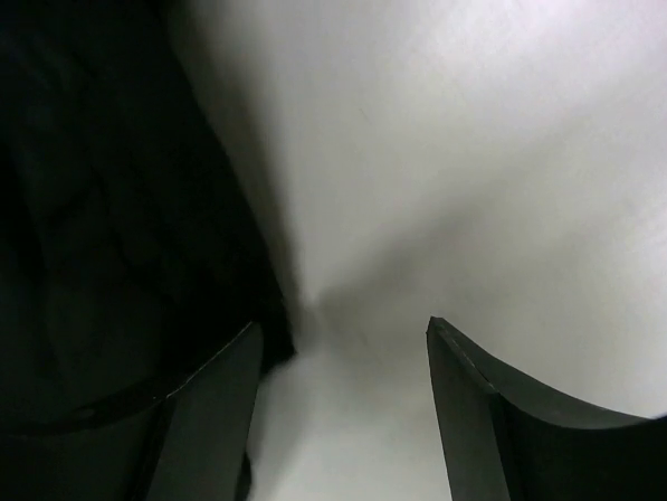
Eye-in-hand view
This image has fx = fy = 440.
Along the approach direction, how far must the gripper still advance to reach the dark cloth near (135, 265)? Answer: 2.6 cm
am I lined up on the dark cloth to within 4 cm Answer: No
